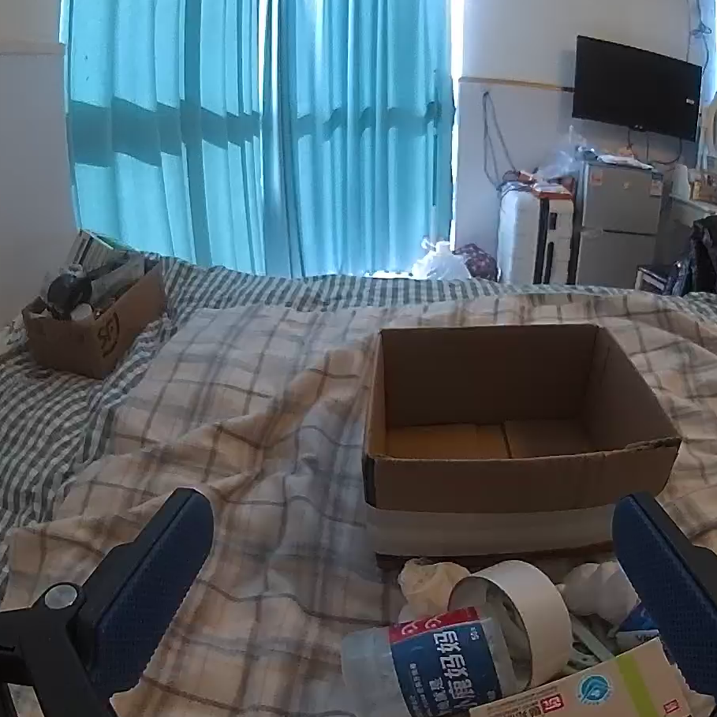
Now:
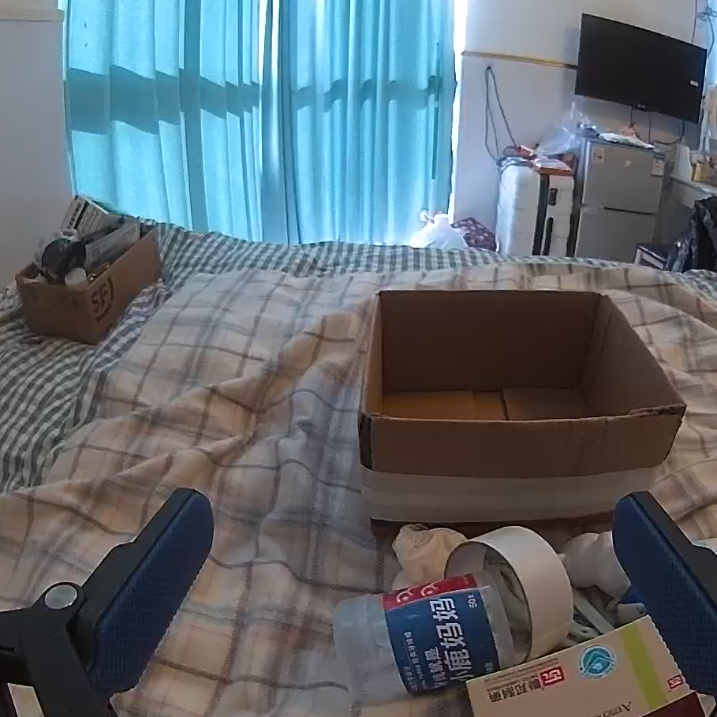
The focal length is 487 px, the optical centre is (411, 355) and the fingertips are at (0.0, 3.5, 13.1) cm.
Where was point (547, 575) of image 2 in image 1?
[547, 607]
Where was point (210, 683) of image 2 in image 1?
[222, 712]
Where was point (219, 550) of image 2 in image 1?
[229, 585]
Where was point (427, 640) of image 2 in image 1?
[432, 671]
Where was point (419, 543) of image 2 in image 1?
[423, 577]
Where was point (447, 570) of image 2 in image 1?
[450, 604]
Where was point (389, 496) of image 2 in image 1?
[393, 532]
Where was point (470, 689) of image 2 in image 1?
[473, 716]
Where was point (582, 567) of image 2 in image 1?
[582, 596]
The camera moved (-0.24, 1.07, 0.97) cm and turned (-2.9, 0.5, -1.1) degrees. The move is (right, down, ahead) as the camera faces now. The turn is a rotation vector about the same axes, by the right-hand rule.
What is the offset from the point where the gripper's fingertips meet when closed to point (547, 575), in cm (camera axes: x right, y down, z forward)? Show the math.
In image 1: (547, 607)
Lens distortion: too large to triangulate
Estimated depth: about 22.6 cm
Right of the camera: about 7.1 cm
Down from the camera: about 11.3 cm
Offset = (right, down, depth) - fingertips = (7.1, 11.3, 22.6) - (0.0, 3.5, 13.1) = (7.1, 7.8, 9.5) cm
Between the fingers? no
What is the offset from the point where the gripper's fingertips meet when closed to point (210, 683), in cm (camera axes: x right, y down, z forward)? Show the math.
In image 1: (222, 712)
Lens distortion: too large to triangulate
Estimated depth: about 23.1 cm
Right of the camera: about -12.4 cm
Down from the camera: about 20.2 cm
Offset = (right, down, depth) - fingertips = (-12.4, 20.2, 23.1) - (0.0, 3.5, 13.1) = (-12.4, 16.7, 10.0) cm
Between the fingers? no
